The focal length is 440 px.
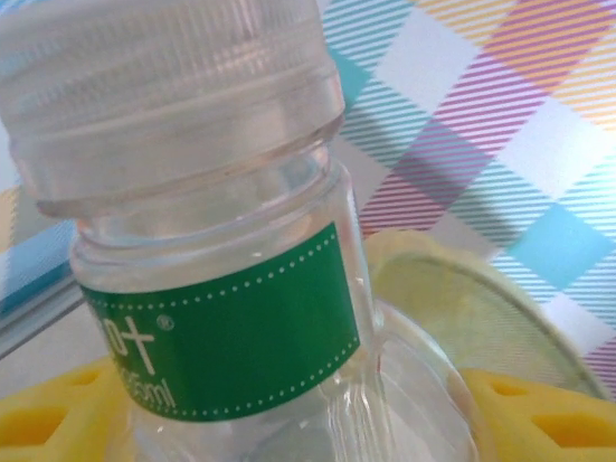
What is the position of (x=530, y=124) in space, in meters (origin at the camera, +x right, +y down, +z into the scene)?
(0.245, -0.117, 0.484)

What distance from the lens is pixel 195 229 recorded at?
2.58 inches

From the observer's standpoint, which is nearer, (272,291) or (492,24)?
(272,291)

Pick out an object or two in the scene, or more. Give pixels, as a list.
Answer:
- clear plastic bottle (216,321)

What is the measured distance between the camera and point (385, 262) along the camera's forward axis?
1.181 ft

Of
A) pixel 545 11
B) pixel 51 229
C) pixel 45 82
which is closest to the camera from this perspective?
pixel 45 82

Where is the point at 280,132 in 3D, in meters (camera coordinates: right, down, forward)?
(-0.004, -0.015, 0.068)

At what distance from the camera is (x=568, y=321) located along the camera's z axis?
0.570 m

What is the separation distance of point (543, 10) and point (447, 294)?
299mm

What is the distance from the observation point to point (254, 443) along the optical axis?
0.227ft

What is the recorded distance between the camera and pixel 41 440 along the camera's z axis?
2.62 inches

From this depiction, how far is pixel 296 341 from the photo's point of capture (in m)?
0.067

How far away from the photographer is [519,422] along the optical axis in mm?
65

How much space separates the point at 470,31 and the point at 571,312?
0.369 metres

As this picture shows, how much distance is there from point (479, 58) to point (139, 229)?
49.5 cm

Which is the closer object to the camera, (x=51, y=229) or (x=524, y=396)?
(x=524, y=396)

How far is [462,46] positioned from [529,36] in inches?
2.57

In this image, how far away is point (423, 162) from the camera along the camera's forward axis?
54.8 centimetres
